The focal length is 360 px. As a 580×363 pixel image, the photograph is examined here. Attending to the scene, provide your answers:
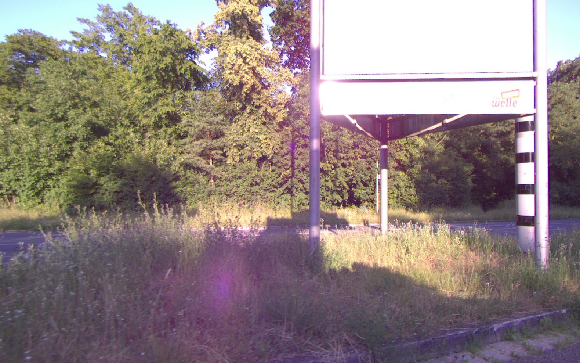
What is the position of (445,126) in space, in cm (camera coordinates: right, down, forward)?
(287, -97, 678)

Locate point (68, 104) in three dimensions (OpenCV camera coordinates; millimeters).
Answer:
(-15070, -5031, 24126)

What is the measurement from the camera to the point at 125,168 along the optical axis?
79.0ft

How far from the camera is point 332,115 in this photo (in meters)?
6.17

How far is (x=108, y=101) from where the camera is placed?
2692 cm

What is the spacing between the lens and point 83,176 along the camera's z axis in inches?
902

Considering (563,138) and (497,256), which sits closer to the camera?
(497,256)

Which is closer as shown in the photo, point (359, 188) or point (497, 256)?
point (497, 256)

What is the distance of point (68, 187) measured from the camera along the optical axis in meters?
23.4

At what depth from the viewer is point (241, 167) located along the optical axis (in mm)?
26531

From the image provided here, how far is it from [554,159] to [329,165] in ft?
99.0

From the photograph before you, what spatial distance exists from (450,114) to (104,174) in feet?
72.9

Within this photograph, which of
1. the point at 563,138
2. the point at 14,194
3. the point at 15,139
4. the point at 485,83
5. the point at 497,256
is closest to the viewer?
the point at 485,83

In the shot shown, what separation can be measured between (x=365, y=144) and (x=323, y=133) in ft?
13.5

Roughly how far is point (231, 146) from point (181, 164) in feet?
20.1

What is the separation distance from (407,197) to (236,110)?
677 inches

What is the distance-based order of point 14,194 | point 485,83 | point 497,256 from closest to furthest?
point 485,83 < point 497,256 < point 14,194

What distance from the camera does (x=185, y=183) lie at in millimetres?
25832

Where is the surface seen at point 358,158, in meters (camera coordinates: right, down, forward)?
(5.19, -1.66, 27.78)

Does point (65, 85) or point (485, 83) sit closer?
point (485, 83)

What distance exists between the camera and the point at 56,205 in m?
22.5

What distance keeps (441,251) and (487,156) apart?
4424 centimetres

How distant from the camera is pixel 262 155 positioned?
32.3 m
